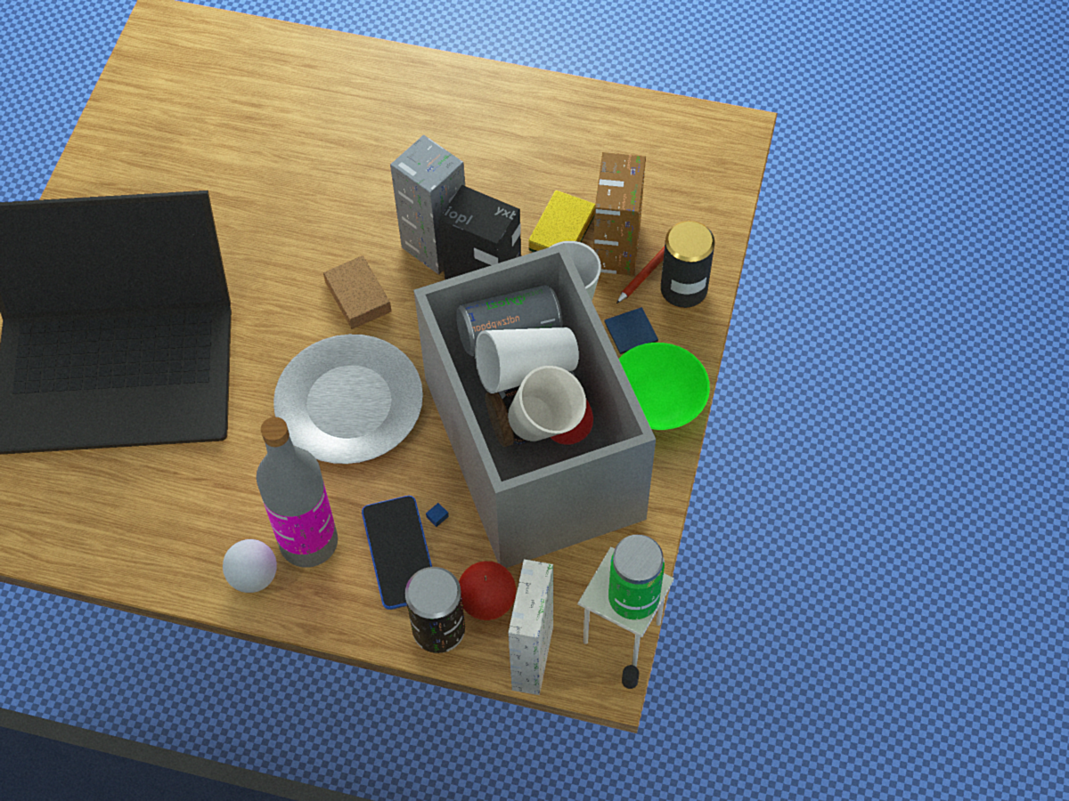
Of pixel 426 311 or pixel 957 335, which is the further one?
pixel 957 335

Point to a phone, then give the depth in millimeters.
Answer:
(395, 546), 2098 millimeters

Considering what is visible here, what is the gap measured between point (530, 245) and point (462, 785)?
0.884 m

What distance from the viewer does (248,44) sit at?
99.44 inches

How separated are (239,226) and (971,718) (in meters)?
1.393

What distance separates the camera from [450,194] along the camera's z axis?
7.199 feet

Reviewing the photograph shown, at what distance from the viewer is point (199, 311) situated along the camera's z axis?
2.272 metres

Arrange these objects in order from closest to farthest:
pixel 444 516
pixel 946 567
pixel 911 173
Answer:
pixel 444 516 → pixel 946 567 → pixel 911 173

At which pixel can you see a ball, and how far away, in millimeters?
[249, 566], 2027 millimeters

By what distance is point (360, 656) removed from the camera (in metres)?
2.035

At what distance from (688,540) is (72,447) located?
109.6 centimetres

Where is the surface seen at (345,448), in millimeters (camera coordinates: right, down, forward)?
(-249, 63, 2167)

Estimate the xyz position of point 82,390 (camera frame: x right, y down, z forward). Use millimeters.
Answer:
(-608, -14, 2212)

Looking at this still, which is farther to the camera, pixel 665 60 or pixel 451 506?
pixel 665 60

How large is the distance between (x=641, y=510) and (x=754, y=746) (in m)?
0.714

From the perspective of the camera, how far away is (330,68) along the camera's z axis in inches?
98.46

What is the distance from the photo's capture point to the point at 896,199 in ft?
10.374

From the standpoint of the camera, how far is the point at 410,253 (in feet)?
7.639

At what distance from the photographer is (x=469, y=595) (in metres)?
2.011
